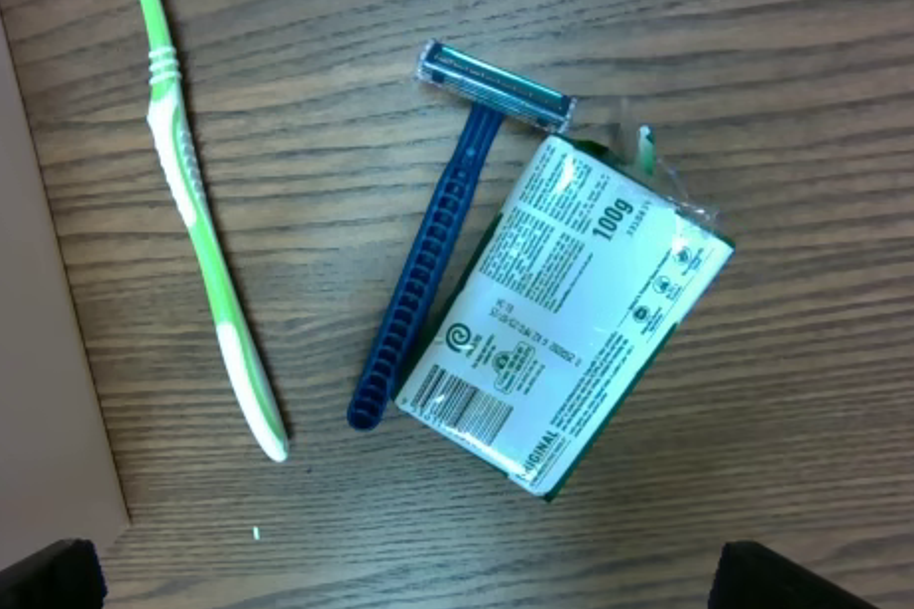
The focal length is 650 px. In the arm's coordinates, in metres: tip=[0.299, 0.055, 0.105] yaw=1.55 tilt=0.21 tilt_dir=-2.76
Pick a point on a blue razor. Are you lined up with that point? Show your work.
Blue razor: at (502, 94)
Going straight down, the gripper lands at: (424, 393)
Error right in the picture: about 0.018 m
Error up in the picture: about 0.080 m
Picture right, in the arm's axes = (cos(yaw), sin(yaw)) = (cos(1.55), sin(1.55)) = (0.021, 1.000)
Picture up, in the arm's axes = (-sin(yaw), cos(yaw)) = (-1.000, 0.021)
Move = error right * picture right + error up * picture up = 0.018 * (0.021, 1.000) + 0.080 * (-1.000, 0.021) = (-0.080, 0.020) m
Goal = tip + move = (0.299, 0.055) + (-0.080, 0.020) = (0.219, 0.075) m
Distance to move = sqrt((-0.080)^2 + 0.020^2) = 0.082 m
Lined up (within 0.02 m)? 0.082 >= 0.02, so no
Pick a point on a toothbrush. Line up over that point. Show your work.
Toothbrush: at (167, 114)
Going straight down, the gripper lands at: (424, 393)
Error right in the picture: about -0.079 m
Error up in the picture: about 0.077 m
Picture right, in the arm's axes = (cos(yaw), sin(yaw)) = (cos(1.55), sin(1.55)) = (0.021, 1.000)
Picture up, in the arm's axes = (-sin(yaw), cos(yaw)) = (-1.000, 0.021)
Move = error right * picture right + error up * picture up = -0.079 * (0.021, 1.000) + 0.077 * (-1.000, 0.021) = (-0.079, -0.077) m
Goal = tip + move = (0.299, 0.055) + (-0.079, -0.077) = (0.220, -0.022) m
Distance to move = sqrt((-0.079)^2 + (-0.077)^2) = 0.110 m
Lined up already (within 0.02 m)? 0.110 >= 0.02, so no
